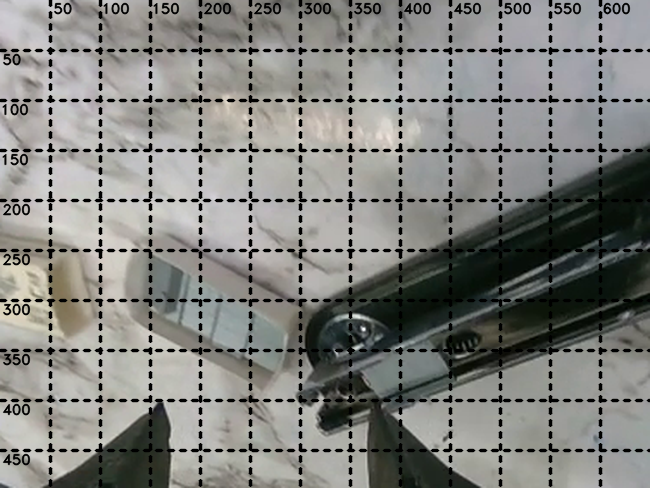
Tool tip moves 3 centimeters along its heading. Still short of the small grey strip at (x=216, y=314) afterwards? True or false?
true
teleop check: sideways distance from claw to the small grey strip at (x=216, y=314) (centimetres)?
left 1.9 centimeters
